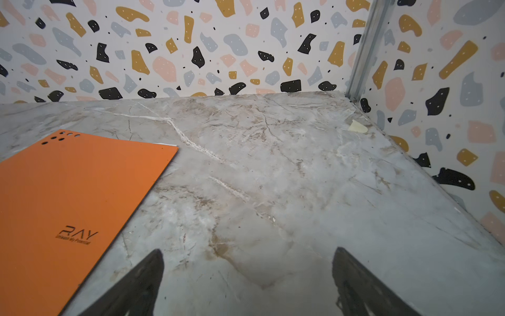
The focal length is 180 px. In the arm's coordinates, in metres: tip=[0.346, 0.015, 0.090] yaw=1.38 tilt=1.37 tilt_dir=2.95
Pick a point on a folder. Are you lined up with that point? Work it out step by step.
Folder: at (68, 197)
Spot straight below the gripper: (248, 305)
Offset right in the picture ≈ -0.234 m
Offset up in the picture ≈ 0.110 m
Picture right, in the arm's axes = (cos(yaw), sin(yaw)) = (cos(1.38), sin(1.38)) = (0.190, 0.982)
Picture up, in the arm's axes = (-sin(yaw), cos(yaw)) = (-0.982, 0.190)
Move = offset right × picture right + offset up × picture up = -0.234 × (0.190, 0.982) + 0.110 × (-0.982, 0.190) = (-0.152, -0.209) m
Goal = tip + move = (0.346, 0.015) + (-0.152, -0.209) = (0.194, -0.194) m
Length of the move = √((-0.152)² + (-0.209)²) = 0.258 m
Lined up (within 0.02 m)? 0.258 ≥ 0.02, so no
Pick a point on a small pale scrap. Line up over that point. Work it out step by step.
Small pale scrap: at (358, 127)
Spot straight below the gripper: (248, 305)
Offset right in the picture ≈ 0.210 m
Offset up in the picture ≈ 0.251 m
Picture right, in the arm's axes = (cos(yaw), sin(yaw)) = (cos(1.38), sin(1.38)) = (0.190, 0.982)
Picture up, in the arm's axes = (-sin(yaw), cos(yaw)) = (-0.982, 0.190)
Move = offset right × picture right + offset up × picture up = 0.210 × (0.190, 0.982) + 0.251 × (-0.982, 0.190) = (-0.207, 0.254) m
Goal = tip + move = (0.346, 0.015) + (-0.207, 0.254) = (0.139, 0.269) m
Length of the move = √((-0.207)² + 0.254²) = 0.328 m
Already lined up (within 0.02 m)? 0.328 ≥ 0.02, so no
